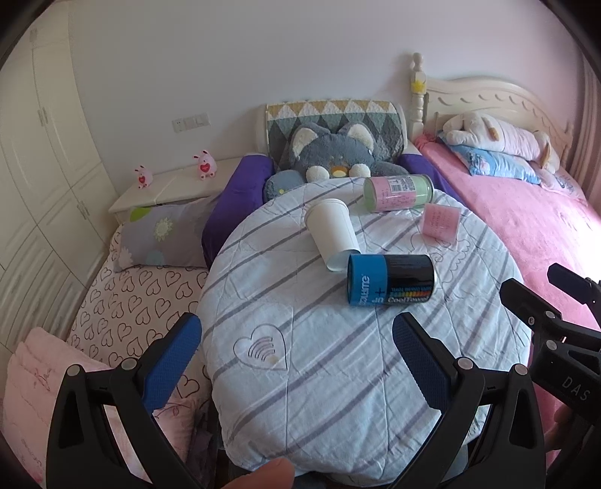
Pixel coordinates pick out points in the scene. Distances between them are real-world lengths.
- How far would I have to move to get from pixel <160, 217> to pixel <145, 156> in a straight line?
- Best guess: 695 mm.
- Where along the depth axis is pixel <283, 393>, counting from the camera?
- Around 220 mm.
- Could you estimate how far pixel <145, 156> is from the camera?
- 1301 mm from the camera.
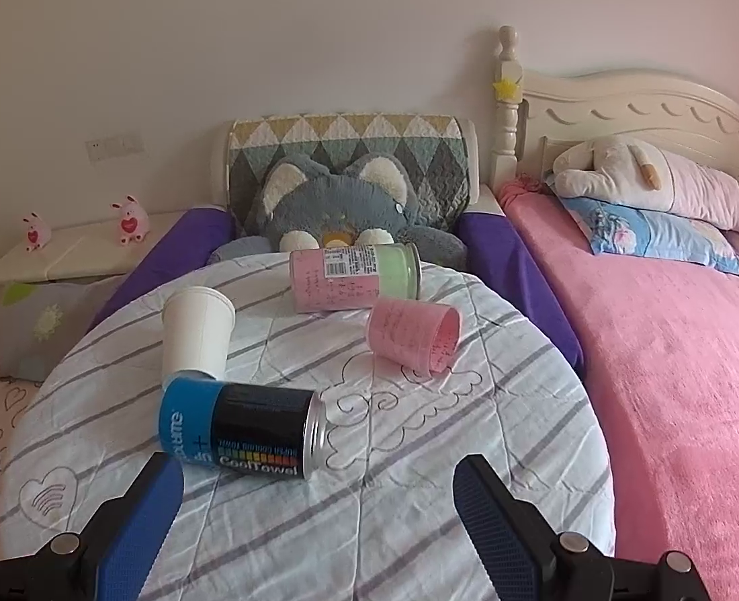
- How far would I have to move to get from pixel <478, 449> to pixel <111, 534> in a straight line?
- Best guess: 282 mm.
- Where along the depth axis is pixel <623, 82>, counting from the camera?
- Around 1014 mm.
- Could you estimate how far pixel <570, 234> is from the camera?
- 984 mm from the camera.
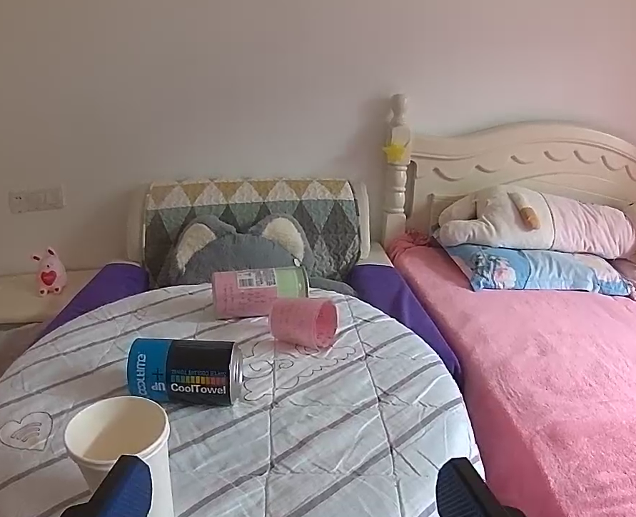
- How far would I have to move to get from pixel <275, 459> to pixel <635, 485> in a straight line?
- Best guess: 555 mm.
- Where along the depth axis is pixel <275, 459>, counting from the camera?
- Around 350 mm.
- Could you estimate how far pixel <519, 82> is from the camera?
- 1431 mm from the camera.
